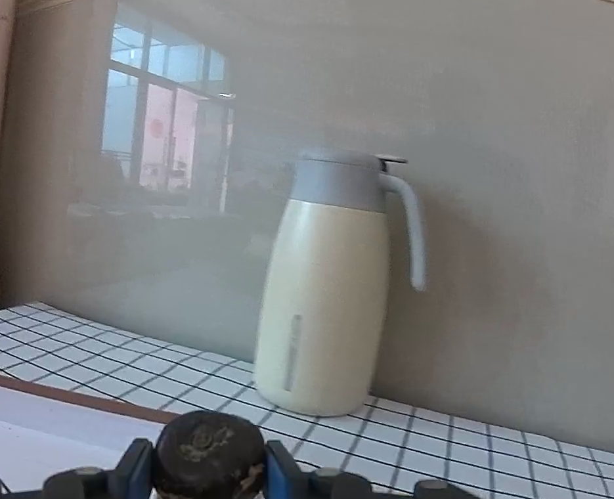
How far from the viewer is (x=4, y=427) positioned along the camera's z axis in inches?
13.50

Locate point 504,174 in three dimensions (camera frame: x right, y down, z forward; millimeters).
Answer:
(232, -94, 538)

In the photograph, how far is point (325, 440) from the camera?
44.8 centimetres

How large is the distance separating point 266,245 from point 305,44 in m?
0.268

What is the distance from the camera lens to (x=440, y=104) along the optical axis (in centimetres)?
55.5

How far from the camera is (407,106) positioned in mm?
567

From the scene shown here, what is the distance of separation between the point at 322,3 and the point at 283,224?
0.311 metres

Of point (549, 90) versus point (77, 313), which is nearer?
point (549, 90)

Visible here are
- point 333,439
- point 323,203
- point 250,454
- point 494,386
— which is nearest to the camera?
point 250,454

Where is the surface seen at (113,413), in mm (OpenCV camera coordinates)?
(-153, 129, 353)

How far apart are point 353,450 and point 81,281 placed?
0.514m

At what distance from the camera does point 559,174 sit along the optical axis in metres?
0.518

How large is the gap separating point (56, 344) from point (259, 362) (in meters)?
0.273

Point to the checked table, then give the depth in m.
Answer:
(516,480), 0.410 m

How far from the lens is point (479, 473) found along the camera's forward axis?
419 mm

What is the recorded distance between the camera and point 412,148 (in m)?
0.568

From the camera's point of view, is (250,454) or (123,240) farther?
(123,240)

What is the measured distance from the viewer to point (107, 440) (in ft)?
1.154
